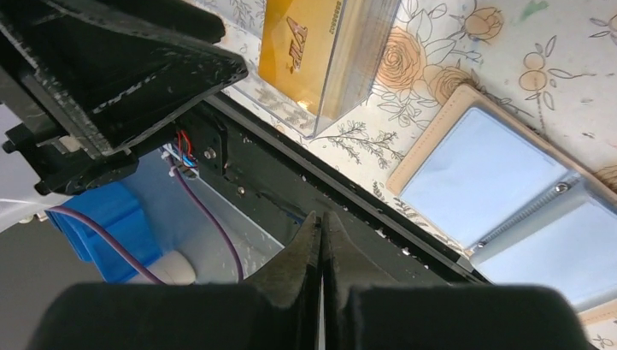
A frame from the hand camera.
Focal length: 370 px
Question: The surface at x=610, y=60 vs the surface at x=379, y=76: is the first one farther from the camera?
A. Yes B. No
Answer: B. No

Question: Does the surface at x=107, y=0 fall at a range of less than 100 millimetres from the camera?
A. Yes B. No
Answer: B. No

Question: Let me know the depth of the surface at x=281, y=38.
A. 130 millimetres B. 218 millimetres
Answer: B. 218 millimetres

